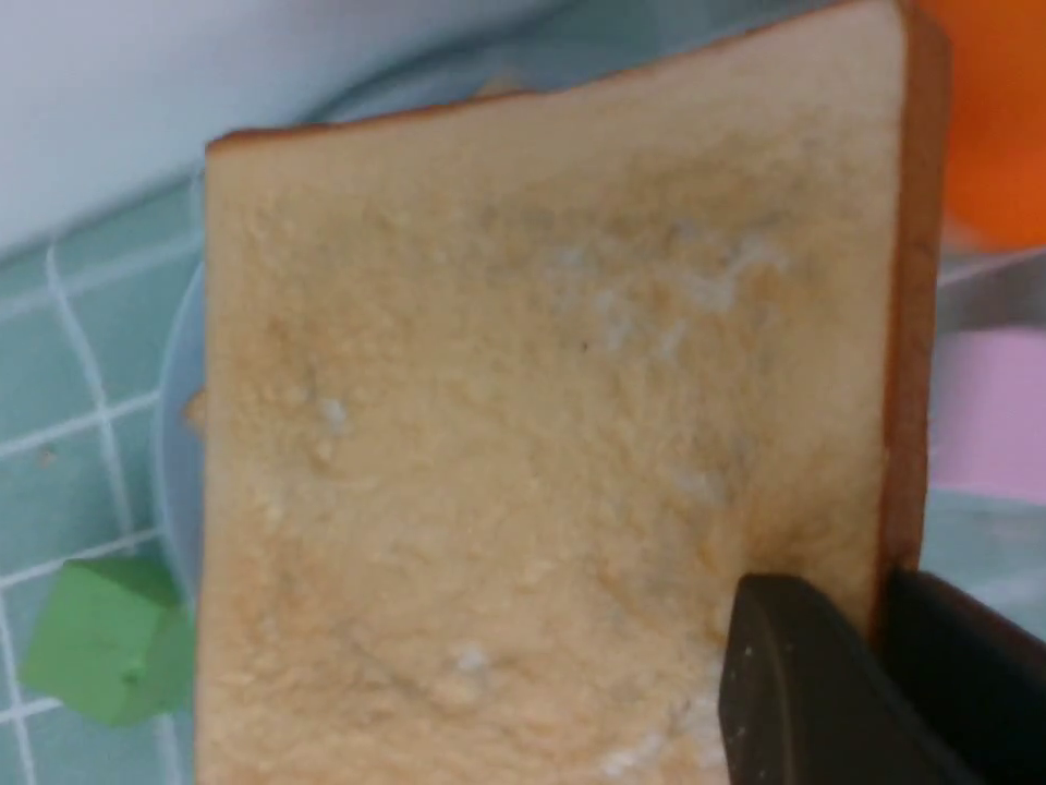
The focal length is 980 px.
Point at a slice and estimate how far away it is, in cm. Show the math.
Pixel: (535, 414)
Opposite edges: (201, 392), (927, 392)
Size in pixels = 927 - 201 = 726 px
True size: about 11.0 cm
Depth = focal length * true size / size in pixels = 980 * 11.0 / 726 = 14.8 cm
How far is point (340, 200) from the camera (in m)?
0.151
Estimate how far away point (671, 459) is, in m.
0.127
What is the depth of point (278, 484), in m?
0.159
